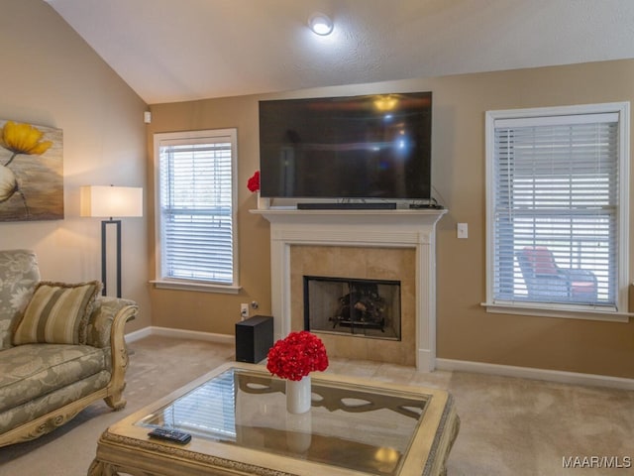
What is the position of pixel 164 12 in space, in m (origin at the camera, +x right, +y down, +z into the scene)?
(-1.20, -1.77, 3.87)

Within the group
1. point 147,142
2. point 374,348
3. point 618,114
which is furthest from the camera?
point 147,142

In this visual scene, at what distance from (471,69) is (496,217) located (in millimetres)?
1159

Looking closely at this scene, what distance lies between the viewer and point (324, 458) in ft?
6.14

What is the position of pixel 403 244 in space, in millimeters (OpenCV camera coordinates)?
(704, 52, 3988)

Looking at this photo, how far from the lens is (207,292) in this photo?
15.8 feet

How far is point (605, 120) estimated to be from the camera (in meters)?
3.50

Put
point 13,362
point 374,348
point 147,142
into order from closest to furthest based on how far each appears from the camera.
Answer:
point 13,362
point 374,348
point 147,142

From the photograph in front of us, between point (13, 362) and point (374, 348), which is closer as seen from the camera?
point (13, 362)

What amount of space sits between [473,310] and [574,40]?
2.08m

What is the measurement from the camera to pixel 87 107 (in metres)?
4.35

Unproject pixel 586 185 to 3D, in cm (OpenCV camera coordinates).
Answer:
(197, -38, 359)

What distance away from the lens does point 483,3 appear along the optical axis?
327cm

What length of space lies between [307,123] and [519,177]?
5.68ft

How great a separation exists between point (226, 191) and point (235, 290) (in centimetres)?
94

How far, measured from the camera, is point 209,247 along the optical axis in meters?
4.82

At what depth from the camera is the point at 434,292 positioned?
13.0 feet

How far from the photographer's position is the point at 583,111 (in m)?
3.54

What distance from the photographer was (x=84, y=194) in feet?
13.4

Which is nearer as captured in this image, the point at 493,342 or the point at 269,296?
the point at 493,342

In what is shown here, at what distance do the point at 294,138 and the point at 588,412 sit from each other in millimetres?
2910

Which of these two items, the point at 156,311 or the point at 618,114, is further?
the point at 156,311

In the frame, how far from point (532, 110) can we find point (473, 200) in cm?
79
